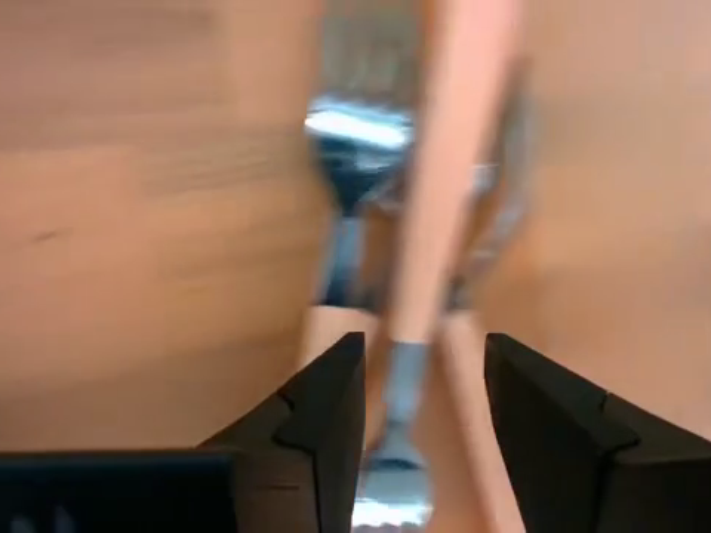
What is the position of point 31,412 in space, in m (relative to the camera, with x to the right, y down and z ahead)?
(-0.088, 0.040, 0.134)

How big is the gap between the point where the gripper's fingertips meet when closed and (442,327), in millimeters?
39

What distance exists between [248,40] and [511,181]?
0.295 feet

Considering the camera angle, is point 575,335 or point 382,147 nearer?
point 382,147

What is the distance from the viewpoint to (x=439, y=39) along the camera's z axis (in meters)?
0.112

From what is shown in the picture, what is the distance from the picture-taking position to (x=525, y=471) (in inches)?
3.21

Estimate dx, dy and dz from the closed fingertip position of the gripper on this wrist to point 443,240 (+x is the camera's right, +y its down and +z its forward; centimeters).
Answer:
(0.6, -2.7, 1.2)

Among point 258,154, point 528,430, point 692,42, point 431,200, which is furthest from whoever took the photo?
point 692,42

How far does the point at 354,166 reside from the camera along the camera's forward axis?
13.4cm

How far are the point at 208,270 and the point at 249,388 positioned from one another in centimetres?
3.7

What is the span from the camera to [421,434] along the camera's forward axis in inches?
5.99

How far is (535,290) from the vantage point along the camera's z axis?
15.9 centimetres

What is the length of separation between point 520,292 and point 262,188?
0.089 meters

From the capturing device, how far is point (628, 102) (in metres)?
0.158

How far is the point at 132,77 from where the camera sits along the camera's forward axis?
131mm

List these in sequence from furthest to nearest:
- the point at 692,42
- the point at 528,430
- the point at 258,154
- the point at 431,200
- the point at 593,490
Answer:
the point at 692,42 → the point at 258,154 → the point at 431,200 → the point at 528,430 → the point at 593,490

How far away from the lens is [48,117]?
0.420 ft

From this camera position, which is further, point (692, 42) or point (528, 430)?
point (692, 42)

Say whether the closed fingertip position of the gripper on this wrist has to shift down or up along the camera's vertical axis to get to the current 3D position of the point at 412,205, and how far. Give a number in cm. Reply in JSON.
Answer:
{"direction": "up", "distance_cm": 3.5}

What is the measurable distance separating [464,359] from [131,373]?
0.321ft

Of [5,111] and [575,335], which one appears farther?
[575,335]

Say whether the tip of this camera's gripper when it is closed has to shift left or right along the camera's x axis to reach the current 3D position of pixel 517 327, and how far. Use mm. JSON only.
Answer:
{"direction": "right", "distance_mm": 38}

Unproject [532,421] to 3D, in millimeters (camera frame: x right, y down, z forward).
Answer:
(30, 26, 78)

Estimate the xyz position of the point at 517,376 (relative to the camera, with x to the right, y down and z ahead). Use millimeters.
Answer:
(29, 20, 83)

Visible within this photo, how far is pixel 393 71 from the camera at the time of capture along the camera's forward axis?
0.460ft

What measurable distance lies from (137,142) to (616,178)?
5.98 inches
